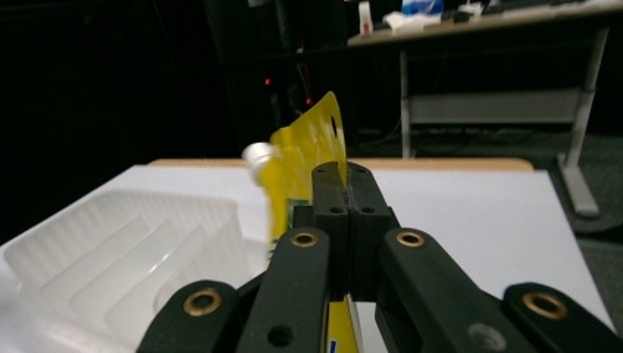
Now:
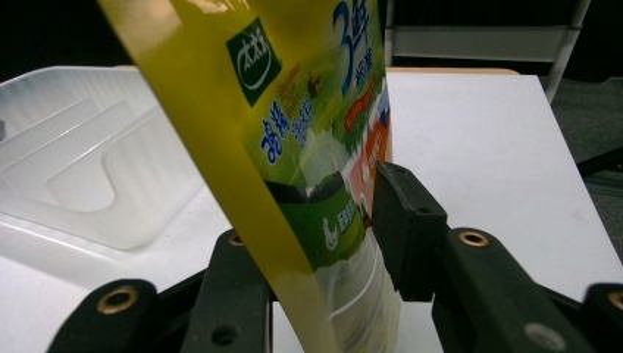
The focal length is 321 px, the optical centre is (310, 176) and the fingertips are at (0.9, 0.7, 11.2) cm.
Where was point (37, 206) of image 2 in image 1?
[97, 339]
